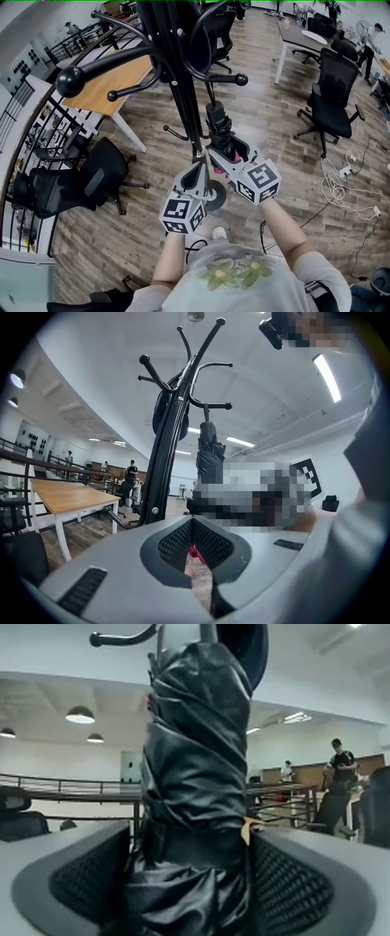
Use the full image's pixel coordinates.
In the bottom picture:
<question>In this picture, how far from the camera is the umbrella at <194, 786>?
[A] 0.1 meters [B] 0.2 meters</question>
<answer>A</answer>
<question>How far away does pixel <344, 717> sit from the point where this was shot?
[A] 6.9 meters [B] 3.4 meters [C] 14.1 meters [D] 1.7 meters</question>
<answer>B</answer>
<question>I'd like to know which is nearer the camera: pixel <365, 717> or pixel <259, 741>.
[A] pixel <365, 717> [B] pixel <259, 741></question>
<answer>A</answer>
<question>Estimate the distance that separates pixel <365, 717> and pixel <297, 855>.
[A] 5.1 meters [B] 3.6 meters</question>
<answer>A</answer>
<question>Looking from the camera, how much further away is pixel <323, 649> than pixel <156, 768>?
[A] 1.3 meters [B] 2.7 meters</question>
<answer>B</answer>
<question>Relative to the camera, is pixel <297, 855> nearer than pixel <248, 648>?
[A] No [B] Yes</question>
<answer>B</answer>
